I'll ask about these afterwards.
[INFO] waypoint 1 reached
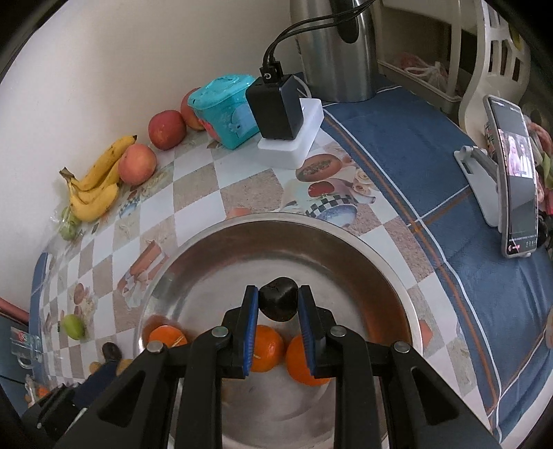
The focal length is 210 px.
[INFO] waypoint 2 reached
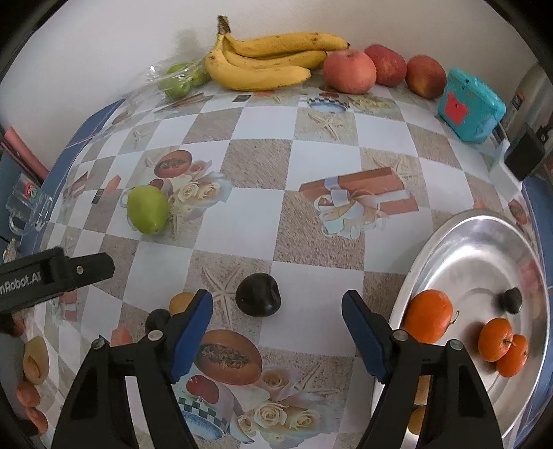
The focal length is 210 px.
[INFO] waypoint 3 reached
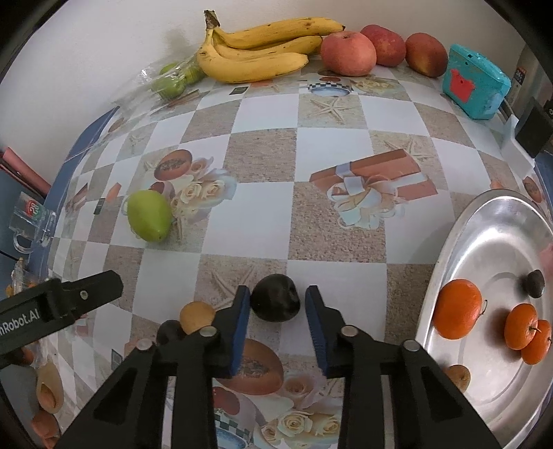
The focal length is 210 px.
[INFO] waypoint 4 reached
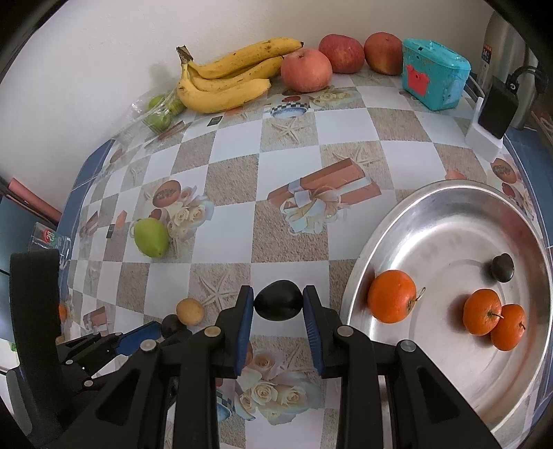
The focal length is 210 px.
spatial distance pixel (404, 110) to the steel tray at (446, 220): 0.156 metres.
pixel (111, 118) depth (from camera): 0.391 metres.
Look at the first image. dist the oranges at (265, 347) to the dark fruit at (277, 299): 0.041 metres.
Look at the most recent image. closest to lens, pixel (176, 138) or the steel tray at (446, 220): The steel tray at (446, 220).
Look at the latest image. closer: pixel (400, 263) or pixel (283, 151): Pixel (400, 263).
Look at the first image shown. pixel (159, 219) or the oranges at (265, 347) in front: The oranges at (265, 347).
